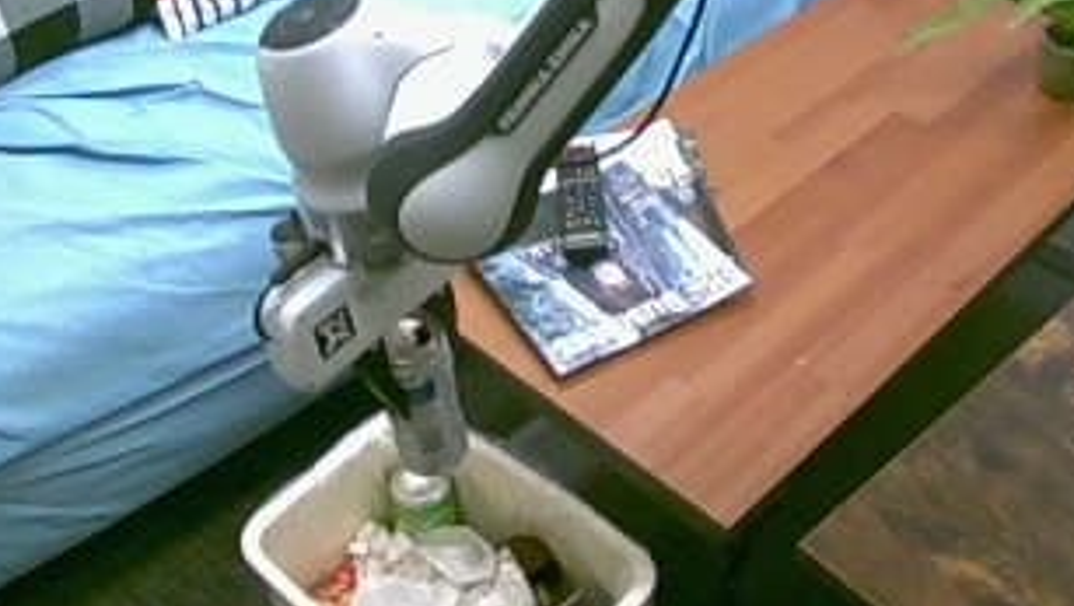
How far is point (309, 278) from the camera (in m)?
0.94
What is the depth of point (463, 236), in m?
0.81
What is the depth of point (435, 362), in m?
1.08
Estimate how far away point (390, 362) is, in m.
1.02
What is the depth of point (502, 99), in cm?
77.9
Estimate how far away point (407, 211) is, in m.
0.80
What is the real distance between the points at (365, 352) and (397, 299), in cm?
4.4
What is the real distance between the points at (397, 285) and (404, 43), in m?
0.20
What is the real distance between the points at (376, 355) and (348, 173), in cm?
17.3
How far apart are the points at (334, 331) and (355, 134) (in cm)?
15.6
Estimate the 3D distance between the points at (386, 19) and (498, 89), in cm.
13.2
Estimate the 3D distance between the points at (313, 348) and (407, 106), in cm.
20.6
